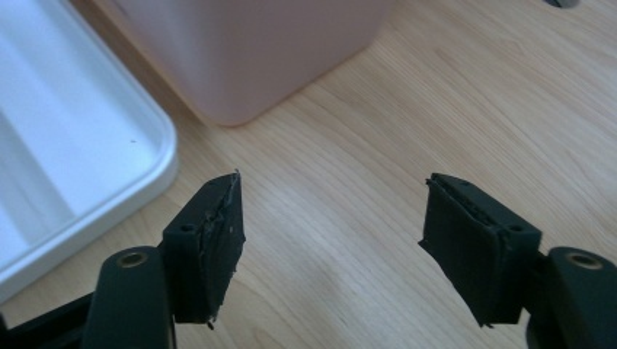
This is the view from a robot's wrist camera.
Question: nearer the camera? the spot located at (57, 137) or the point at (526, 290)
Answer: point at (526, 290)

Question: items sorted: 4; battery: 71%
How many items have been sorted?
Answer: 4 items have been sorted.

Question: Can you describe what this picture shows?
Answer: Two dark gripper fingers are held open over a light wood-grain surface, with a shallow white tray on the left and part of a pink container at the top.

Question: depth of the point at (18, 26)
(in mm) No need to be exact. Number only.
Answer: 204

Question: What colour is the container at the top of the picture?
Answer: The container at the top is pale pink.

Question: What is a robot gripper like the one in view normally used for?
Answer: Grasping and moving objects.

